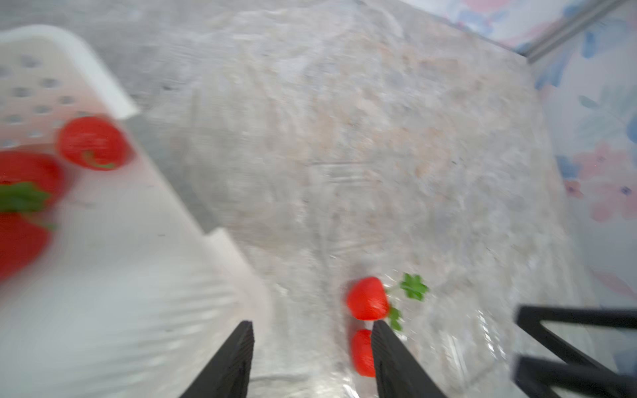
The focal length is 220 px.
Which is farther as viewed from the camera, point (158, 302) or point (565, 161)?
point (565, 161)

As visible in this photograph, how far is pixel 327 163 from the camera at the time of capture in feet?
0.879

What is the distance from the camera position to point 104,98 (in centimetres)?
12.8

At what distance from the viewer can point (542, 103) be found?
49.2 centimetres

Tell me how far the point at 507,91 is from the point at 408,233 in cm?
40.1

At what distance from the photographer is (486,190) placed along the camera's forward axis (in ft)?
1.176

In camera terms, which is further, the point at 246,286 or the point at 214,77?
the point at 214,77

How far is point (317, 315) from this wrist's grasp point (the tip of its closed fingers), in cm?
14.1

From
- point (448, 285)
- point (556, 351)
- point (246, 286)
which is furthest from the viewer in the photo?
point (448, 285)

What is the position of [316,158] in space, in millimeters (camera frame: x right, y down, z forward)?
(4, -50, 264)

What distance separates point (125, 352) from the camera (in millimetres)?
169

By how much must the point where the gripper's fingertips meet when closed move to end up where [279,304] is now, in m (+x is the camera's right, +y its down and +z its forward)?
(-0.032, 0.042, 0.119)

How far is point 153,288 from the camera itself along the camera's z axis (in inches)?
7.15

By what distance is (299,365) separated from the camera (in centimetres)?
20.9

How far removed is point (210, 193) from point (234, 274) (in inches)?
4.32

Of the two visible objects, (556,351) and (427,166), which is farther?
(427,166)

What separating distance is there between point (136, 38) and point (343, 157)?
24.6 centimetres

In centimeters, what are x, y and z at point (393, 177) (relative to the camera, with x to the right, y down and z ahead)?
(10.7, -3.1, 29.7)

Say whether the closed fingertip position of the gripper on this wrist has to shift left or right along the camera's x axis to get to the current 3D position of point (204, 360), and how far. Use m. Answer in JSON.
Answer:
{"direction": "left", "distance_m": 0.090}

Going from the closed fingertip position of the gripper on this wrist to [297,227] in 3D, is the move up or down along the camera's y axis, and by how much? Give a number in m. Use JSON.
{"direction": "up", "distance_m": 0.026}

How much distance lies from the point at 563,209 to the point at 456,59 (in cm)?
33.8

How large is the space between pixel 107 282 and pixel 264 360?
5.56 inches

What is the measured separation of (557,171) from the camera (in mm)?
449

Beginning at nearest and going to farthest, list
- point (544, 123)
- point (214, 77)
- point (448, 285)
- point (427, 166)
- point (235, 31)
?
point (214, 77) < point (235, 31) < point (448, 285) < point (427, 166) < point (544, 123)

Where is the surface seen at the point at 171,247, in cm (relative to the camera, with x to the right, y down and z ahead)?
(-12.2, 3.6, 19.2)

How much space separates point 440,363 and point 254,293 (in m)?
0.257

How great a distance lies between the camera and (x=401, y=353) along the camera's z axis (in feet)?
0.240
